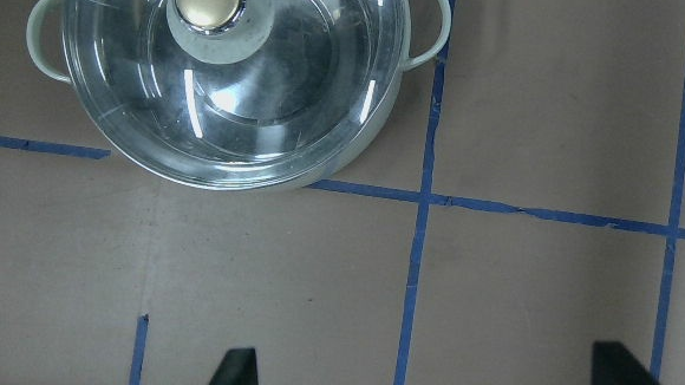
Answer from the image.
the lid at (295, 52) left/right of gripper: Left
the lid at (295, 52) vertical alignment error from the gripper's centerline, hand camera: Up: 4.5 in
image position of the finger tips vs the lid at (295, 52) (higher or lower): Lower
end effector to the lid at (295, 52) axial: 13.2 in
